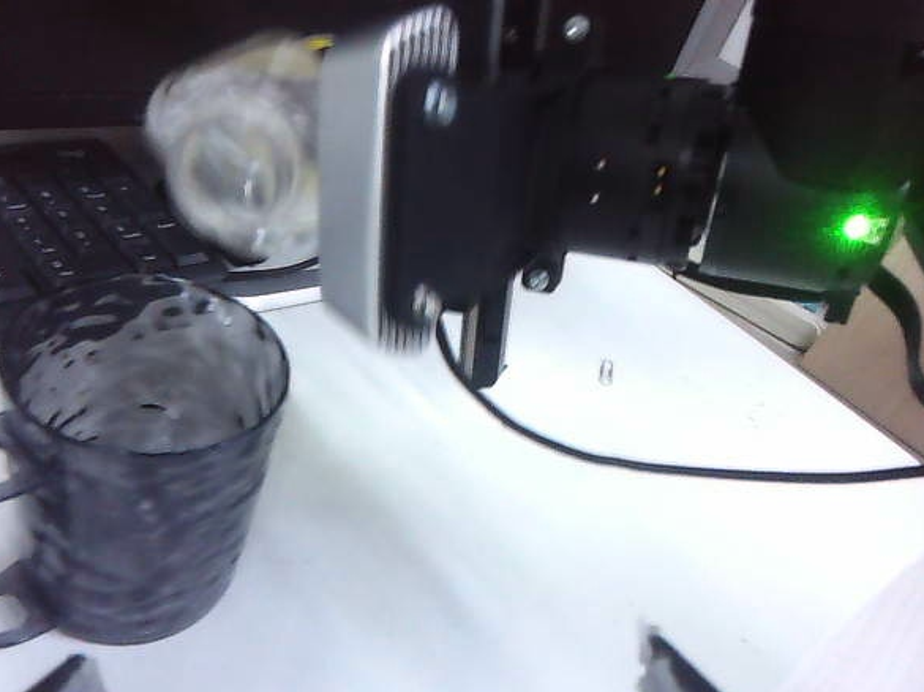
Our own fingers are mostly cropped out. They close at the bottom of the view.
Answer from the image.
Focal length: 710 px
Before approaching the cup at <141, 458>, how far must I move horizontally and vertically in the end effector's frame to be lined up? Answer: left by 6.5 cm, then down by 2.4 cm
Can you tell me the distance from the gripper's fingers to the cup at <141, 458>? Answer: 10.7 cm
